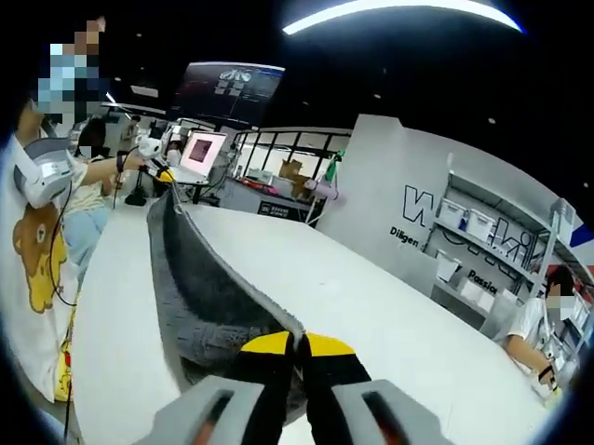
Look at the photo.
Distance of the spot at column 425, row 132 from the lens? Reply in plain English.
The depth is 2.16 m.
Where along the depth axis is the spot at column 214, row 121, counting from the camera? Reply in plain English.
Somewhere near 0.78 m.
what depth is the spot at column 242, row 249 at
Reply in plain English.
It's 0.59 m away.
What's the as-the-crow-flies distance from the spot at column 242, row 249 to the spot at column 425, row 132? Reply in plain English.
Best guess: 2.91 m.
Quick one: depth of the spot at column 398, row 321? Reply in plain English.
It's roughly 0.47 m from the lens.
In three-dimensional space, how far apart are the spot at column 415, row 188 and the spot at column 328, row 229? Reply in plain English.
Around 1.45 m.
